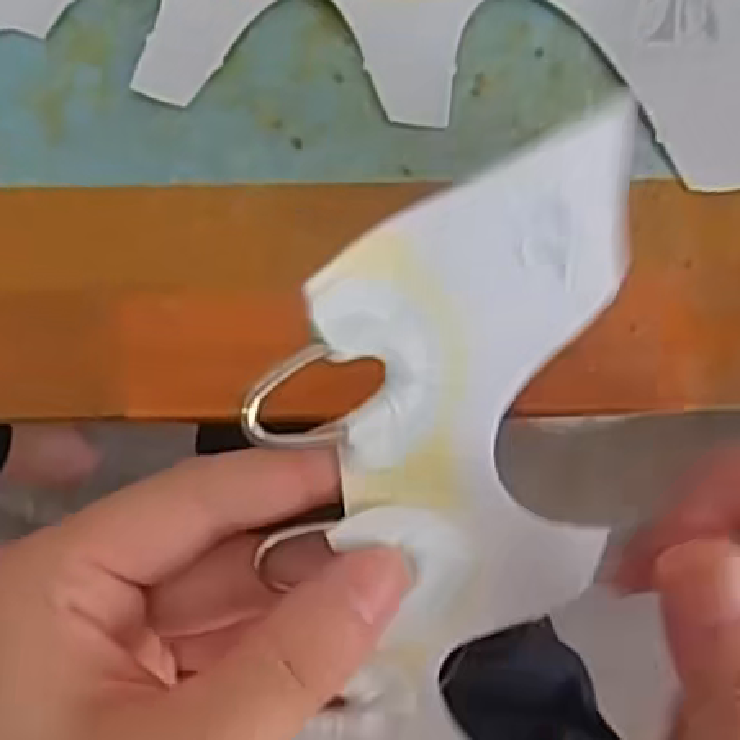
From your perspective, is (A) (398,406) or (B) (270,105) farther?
(B) (270,105)

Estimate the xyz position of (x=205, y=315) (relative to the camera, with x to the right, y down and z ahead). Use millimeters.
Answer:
(-38, -13, 232)

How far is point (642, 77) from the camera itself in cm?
24.9

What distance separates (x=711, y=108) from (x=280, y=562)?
14.9 cm

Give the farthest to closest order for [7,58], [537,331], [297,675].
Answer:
[7,58] > [537,331] > [297,675]

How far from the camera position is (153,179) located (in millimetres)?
234

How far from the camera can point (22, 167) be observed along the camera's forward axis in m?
0.227

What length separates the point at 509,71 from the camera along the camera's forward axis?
0.247 metres

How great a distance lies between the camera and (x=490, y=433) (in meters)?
0.197

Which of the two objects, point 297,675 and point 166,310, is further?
point 166,310

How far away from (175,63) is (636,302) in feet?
0.395

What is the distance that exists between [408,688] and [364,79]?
138 millimetres

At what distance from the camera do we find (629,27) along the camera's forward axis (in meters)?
0.249

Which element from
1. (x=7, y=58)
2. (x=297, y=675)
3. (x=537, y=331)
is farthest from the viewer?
(x=7, y=58)

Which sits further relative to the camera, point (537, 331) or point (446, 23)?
point (446, 23)

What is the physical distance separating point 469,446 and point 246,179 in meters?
0.087

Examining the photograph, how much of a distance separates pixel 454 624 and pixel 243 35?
141 millimetres

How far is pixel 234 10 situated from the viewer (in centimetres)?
23.5

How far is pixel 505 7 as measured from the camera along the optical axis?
24.7 cm

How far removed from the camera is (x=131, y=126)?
0.761ft

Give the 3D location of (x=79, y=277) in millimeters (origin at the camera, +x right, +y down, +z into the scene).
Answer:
(-67, -21, 228)

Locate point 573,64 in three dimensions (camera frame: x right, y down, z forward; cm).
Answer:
(4.8, -7.2, 24.9)

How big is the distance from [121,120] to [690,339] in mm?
142
